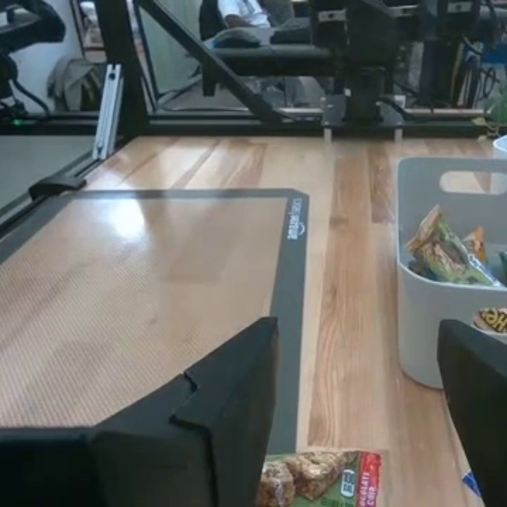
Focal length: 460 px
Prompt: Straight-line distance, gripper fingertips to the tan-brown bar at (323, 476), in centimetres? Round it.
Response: 13 cm

